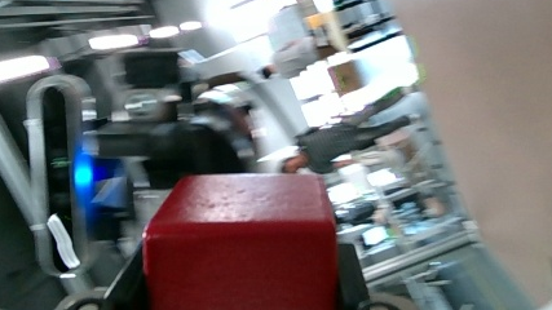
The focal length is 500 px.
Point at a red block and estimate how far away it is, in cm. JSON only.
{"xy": [239, 246], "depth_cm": 12.8}
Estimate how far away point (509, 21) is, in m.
0.674
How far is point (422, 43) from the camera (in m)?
1.175
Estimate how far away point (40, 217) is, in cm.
29.7
